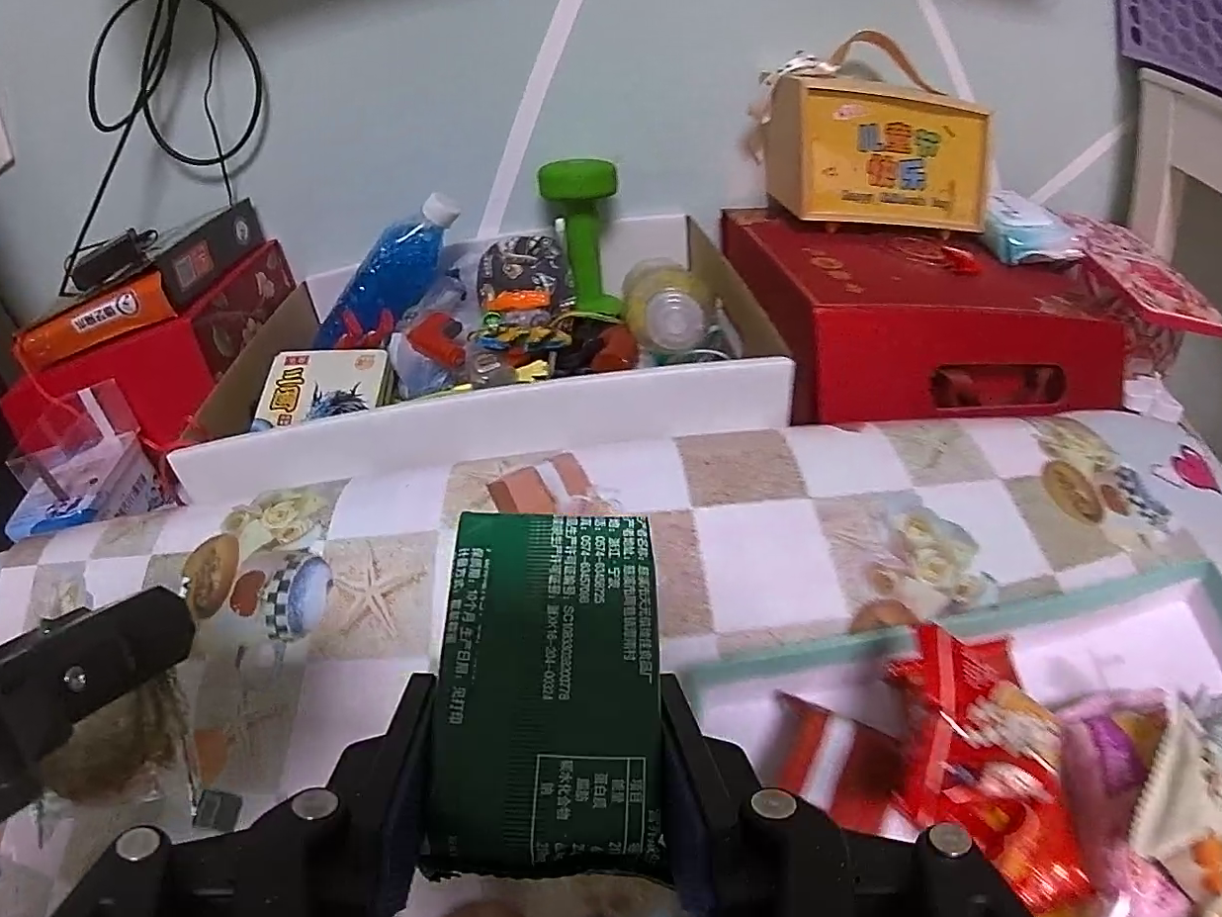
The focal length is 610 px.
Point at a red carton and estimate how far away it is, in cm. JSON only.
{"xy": [921, 327], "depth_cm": 34.4}
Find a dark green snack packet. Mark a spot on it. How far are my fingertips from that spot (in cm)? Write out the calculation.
Where the fingertips would meet: at (540, 697), depth ≈ 12.9 cm
Dark green snack packet: at (551, 693), depth ≈ 10.5 cm
Ahead = object depth − fingertip depth = 10.5 − 12.9 = -2.4 cm
Right of the fingertips ≈ 0.2 cm
Down from the fingertips ≈ -0.8 cm
Distance = √(ahead² + right² + down²) = √((-2.4)² + 0.2² + (-0.8)²) = 2.5 cm
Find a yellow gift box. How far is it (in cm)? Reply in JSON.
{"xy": [882, 154], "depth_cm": 38.9}
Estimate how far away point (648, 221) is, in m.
0.541
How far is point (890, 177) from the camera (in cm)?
40.3
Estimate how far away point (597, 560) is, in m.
0.119
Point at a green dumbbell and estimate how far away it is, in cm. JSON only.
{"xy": [585, 219], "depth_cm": 50.7}
